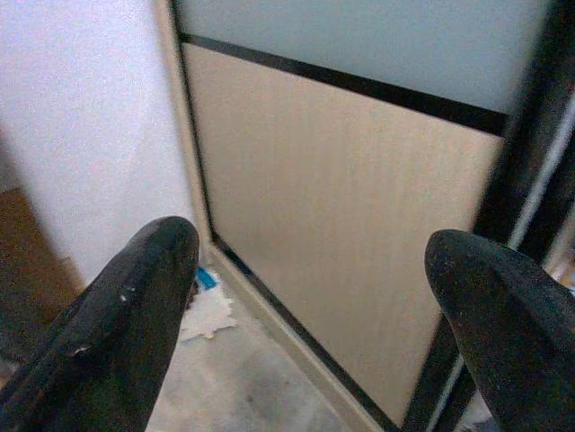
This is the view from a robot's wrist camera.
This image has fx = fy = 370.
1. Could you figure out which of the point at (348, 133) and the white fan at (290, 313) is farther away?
Not in view.
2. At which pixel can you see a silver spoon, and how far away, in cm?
Not found.
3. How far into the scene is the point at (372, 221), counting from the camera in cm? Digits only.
52.9
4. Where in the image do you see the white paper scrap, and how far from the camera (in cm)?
(208, 315), 100.9 cm
